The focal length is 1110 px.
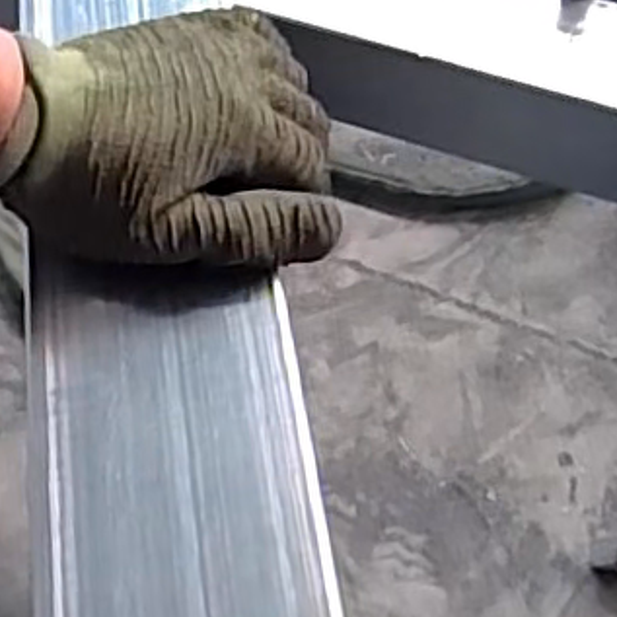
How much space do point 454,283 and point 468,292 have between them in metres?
0.023

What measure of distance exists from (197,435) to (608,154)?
1.016 feet

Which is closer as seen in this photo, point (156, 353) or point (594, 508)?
point (156, 353)

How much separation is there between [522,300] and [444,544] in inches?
12.39

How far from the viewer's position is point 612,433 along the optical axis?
4.131 feet

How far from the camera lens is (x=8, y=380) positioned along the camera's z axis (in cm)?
134.3

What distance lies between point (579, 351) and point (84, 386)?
982mm

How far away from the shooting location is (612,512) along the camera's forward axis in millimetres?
1218

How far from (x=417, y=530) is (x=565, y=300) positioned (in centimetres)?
33.8

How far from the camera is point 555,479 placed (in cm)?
123.9

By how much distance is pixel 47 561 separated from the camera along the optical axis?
391 mm

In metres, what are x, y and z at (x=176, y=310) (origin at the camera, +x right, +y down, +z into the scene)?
(-0.052, 0.000, 0.445)

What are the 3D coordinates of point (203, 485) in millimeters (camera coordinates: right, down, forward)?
(-36, 61, 396)

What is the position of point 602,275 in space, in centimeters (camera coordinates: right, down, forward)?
(36.4, -4.1, 136.1)

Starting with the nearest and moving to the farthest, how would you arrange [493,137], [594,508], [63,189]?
[63,189]
[493,137]
[594,508]

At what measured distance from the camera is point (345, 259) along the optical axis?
4.603 ft

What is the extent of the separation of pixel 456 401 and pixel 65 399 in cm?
91.4

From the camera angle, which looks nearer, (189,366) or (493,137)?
(189,366)

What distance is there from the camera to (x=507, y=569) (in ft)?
3.935

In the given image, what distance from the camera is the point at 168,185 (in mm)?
414

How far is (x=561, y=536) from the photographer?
1.208m

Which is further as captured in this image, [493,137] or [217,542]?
[493,137]

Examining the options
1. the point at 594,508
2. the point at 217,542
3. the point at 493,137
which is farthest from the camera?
the point at 594,508
